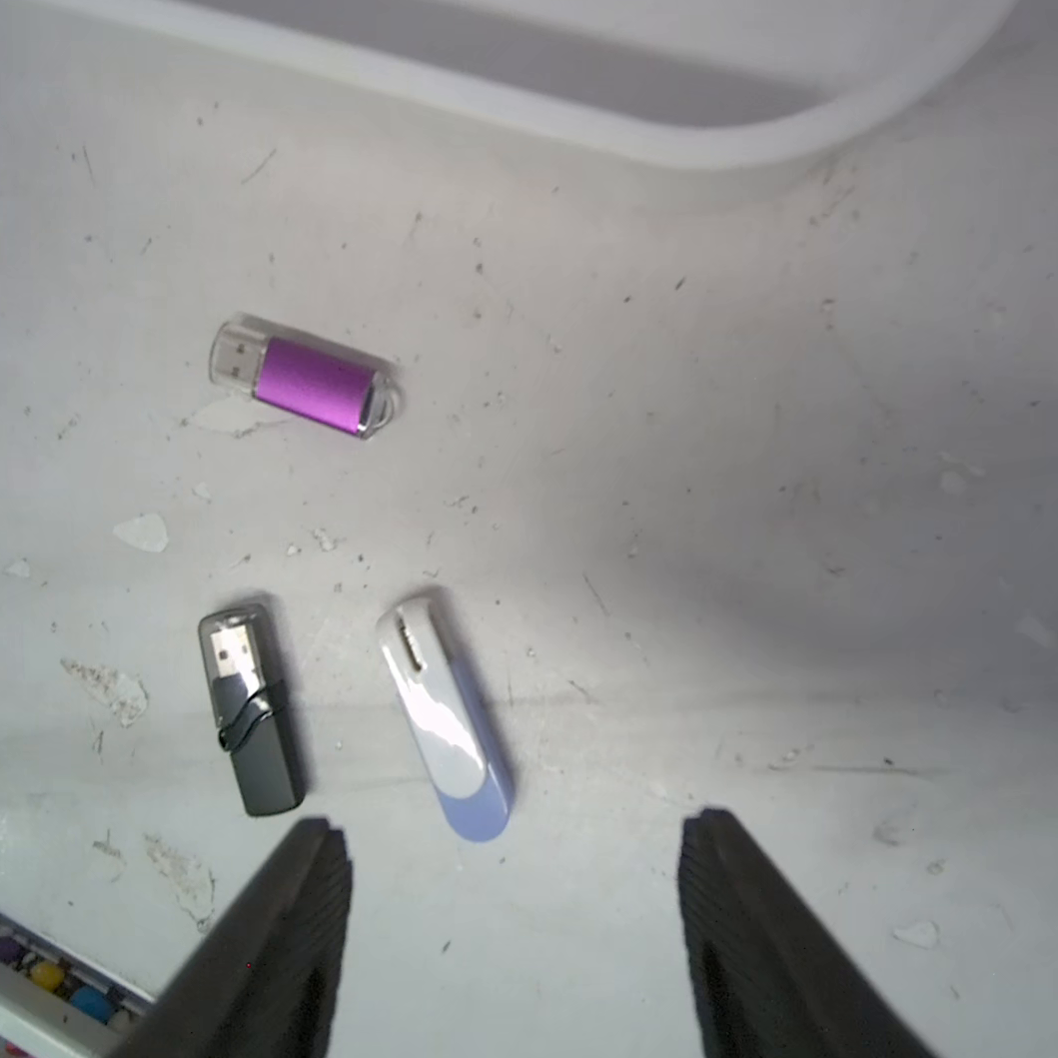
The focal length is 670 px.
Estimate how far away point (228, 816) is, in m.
0.198
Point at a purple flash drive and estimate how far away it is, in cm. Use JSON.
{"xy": [289, 374], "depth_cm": 18.2}
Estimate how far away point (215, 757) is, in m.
0.198
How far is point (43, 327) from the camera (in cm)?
20.6
